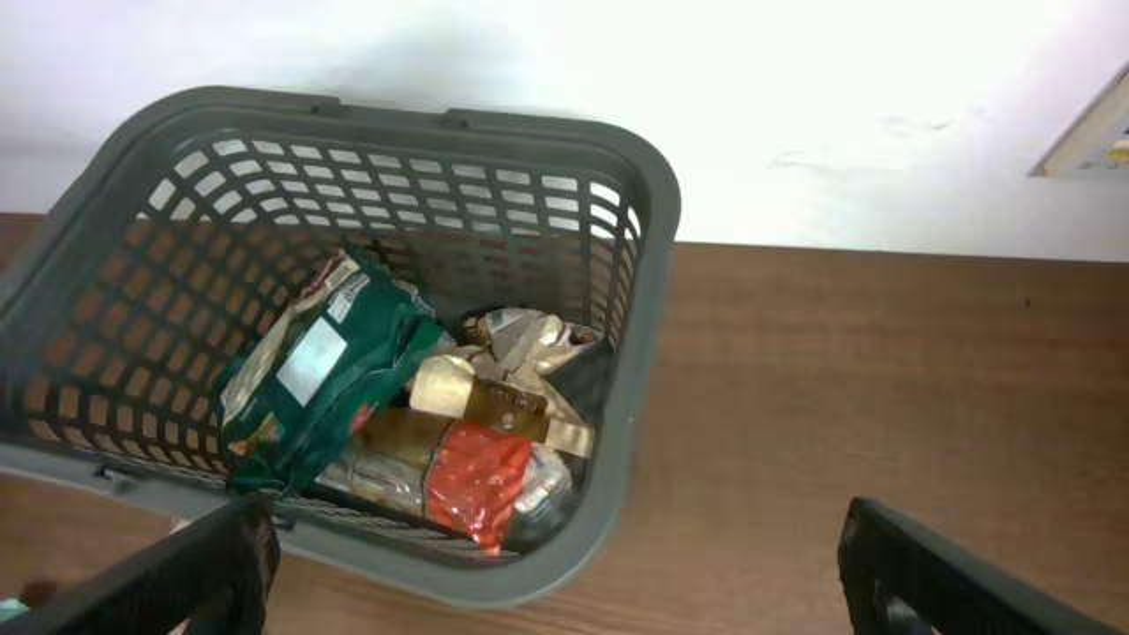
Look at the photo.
1. how long is the glossy dark green packet at [350, 341]
(in cm) Return JSON.
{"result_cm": 20.4}
